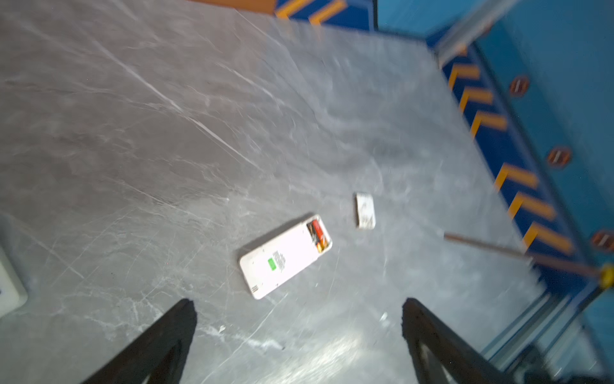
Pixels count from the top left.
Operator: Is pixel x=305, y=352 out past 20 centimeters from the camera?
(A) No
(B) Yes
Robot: (B)
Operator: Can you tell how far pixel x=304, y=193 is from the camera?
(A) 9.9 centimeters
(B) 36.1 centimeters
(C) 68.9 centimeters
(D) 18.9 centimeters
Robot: (B)
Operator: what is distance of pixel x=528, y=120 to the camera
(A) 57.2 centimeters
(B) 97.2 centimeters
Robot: (A)
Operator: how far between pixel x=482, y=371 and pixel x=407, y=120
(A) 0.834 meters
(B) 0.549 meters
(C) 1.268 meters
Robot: (B)
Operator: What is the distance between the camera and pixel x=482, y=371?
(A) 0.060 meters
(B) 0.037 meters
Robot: (A)
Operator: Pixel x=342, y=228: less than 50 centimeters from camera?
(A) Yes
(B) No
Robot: (A)
